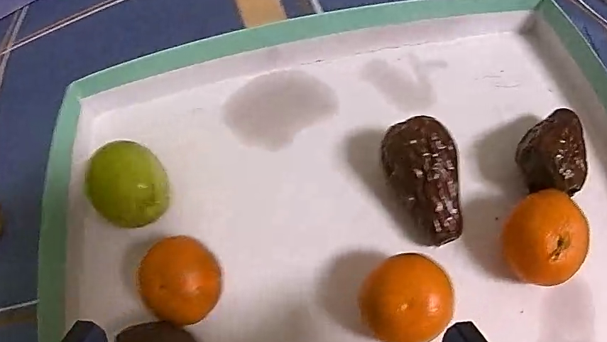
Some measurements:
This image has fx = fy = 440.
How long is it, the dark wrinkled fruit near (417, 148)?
5.3 cm

